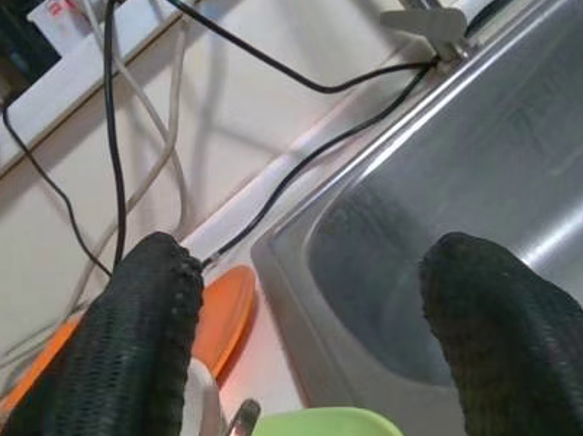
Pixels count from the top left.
depth of the spot at (x=550, y=204) (cm) = 50.9
sensor-to-spot at (x=411, y=187) distance (cm) = 49.1
est. distance the spot at (x=550, y=204) to the spot at (x=464, y=122) (cm) = 10.4
real distance the spot at (x=81, y=273) to the spot at (x=168, y=312) (cm) = 53.6
the spot at (x=7, y=157)–the spot at (x=546, y=345) distance (cm) = 54.2
closer to viewer the spot at (x=546, y=345) vs the spot at (x=7, y=157) = spot at (x=546, y=345)
the spot at (x=168, y=312) camera depth (cm) = 7.4
